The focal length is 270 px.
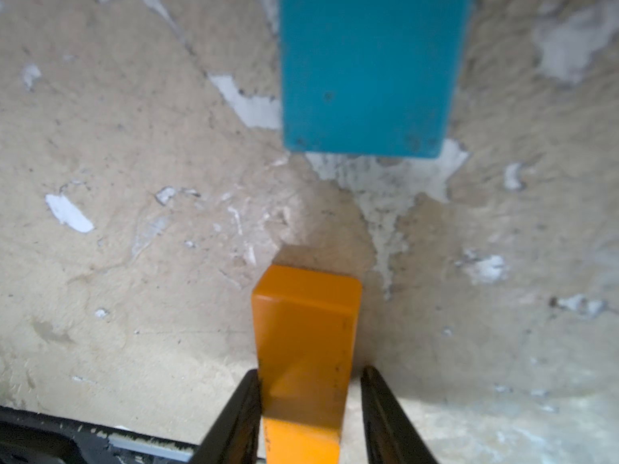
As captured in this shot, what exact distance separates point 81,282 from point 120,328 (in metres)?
0.024

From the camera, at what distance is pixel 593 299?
6.7cm

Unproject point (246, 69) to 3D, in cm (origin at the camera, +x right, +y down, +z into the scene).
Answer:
(-1.5, -3.5, 6.2)

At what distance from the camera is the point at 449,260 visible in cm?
7.1

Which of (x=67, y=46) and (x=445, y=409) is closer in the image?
(x=67, y=46)

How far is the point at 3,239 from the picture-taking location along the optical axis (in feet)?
0.352

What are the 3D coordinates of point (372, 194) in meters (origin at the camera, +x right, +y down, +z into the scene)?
(0.016, -0.009, 0.068)

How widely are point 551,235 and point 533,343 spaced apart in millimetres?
32

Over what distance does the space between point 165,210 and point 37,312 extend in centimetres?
9.9

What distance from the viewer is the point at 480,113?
0.056 m

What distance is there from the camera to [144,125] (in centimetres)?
7.3

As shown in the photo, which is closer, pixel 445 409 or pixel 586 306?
pixel 586 306

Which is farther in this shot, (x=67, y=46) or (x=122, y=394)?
(x=122, y=394)

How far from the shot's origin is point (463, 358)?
8.4 centimetres

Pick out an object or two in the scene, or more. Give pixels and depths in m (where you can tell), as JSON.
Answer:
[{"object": "tabletop", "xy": [94, 302], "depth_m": 0.112}, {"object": "blue block", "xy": [369, 74]}]

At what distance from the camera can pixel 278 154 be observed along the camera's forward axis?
0.069 meters

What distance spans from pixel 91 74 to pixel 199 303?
7.0cm

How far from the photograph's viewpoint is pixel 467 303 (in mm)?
75
